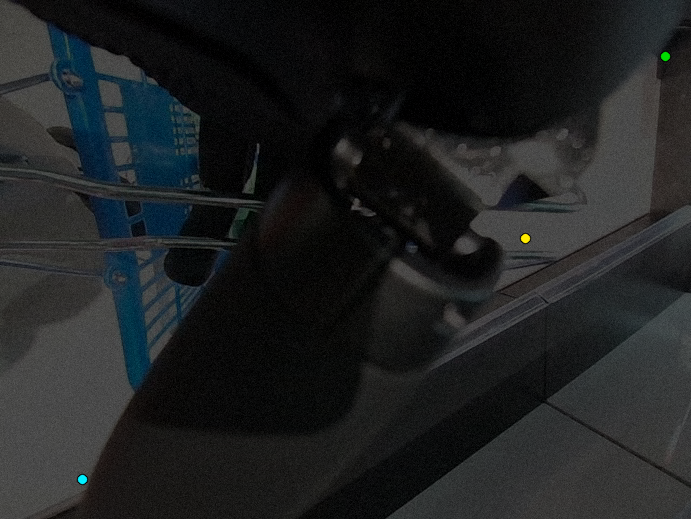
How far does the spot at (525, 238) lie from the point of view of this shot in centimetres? 88.6 centimetres
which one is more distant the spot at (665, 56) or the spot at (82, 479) The spot at (665, 56)
